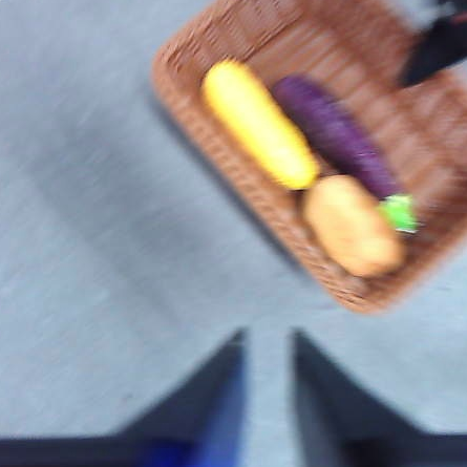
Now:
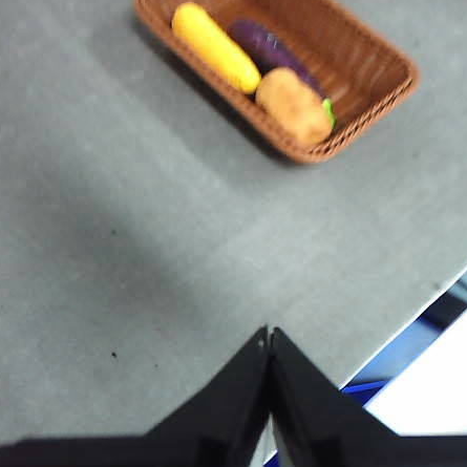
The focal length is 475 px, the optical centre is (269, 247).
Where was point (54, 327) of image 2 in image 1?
out of view
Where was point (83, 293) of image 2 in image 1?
hidden
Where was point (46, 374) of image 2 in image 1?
out of view
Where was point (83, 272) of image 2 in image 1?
hidden
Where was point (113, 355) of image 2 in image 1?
out of view
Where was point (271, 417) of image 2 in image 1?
on the gripper
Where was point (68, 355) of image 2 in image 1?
out of view
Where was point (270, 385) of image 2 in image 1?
on the gripper
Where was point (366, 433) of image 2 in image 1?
on the gripper
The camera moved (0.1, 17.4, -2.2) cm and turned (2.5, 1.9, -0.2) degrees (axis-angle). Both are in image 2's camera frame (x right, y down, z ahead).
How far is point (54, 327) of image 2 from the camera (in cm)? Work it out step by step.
Match in image 1: out of view, so can't triangulate
Estimated depth ≈ 42.6 cm
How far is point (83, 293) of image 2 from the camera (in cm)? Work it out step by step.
Match in image 1: hidden, so can't triangulate
Estimated depth ≈ 44.2 cm
